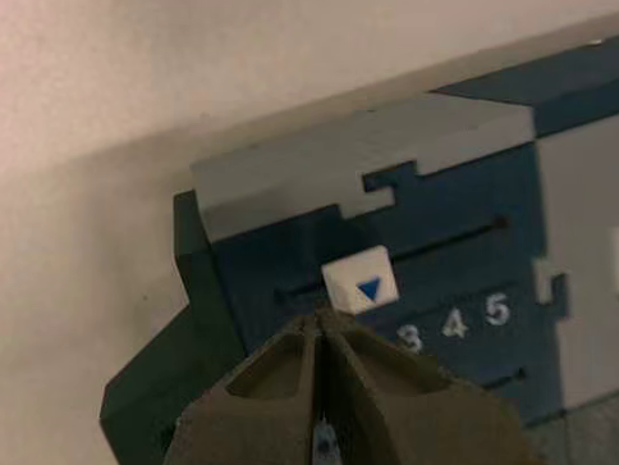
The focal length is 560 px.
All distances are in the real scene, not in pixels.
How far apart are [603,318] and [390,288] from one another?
8.1 centimetres

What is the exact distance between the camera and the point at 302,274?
0.521 ft

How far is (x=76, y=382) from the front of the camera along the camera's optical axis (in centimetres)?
24.3

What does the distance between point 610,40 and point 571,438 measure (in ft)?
0.536

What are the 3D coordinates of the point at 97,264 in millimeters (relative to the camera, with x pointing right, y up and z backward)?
(-90, -14, -230)

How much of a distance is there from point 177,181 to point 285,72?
0.063 metres

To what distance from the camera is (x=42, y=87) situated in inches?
8.12

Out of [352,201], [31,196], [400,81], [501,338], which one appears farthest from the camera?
[400,81]

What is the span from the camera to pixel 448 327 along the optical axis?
176 mm

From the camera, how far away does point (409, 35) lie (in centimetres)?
23.4

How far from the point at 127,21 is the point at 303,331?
0.150 metres

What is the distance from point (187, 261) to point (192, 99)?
0.310 feet

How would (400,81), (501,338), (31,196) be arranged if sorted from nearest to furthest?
(501,338)
(31,196)
(400,81)

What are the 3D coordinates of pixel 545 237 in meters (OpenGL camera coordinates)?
(0.073, -0.002, -0.175)

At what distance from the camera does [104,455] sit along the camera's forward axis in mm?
256

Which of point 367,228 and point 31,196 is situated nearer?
point 367,228

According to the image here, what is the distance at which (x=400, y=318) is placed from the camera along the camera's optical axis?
17.1 cm

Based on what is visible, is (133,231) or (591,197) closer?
(591,197)

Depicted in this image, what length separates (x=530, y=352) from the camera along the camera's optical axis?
0.613 feet

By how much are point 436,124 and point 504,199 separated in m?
0.030

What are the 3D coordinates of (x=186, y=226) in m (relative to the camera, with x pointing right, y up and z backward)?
(-0.039, 0.002, -0.172)

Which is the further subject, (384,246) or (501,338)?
(501,338)

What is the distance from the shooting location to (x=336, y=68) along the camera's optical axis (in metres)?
0.230
